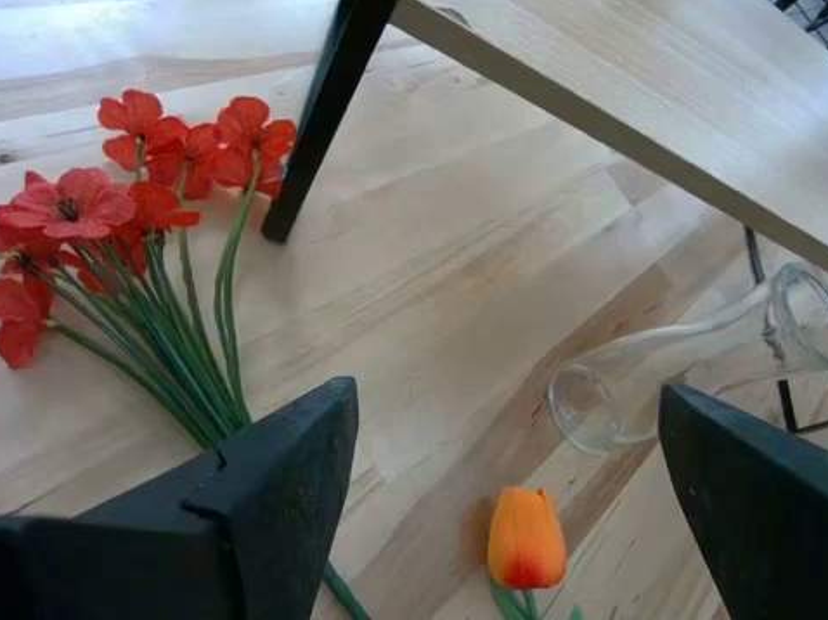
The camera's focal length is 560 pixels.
If the photo were cut vertically halfway between the vase @ [780, 335] and the orange tulip @ [525, 558], would the vase @ [780, 335] be on the right or left piece?
=> right
If the two vertical halves of the frame changed places, would the vase @ [780, 335] be found to the right of the centre line?
=> no
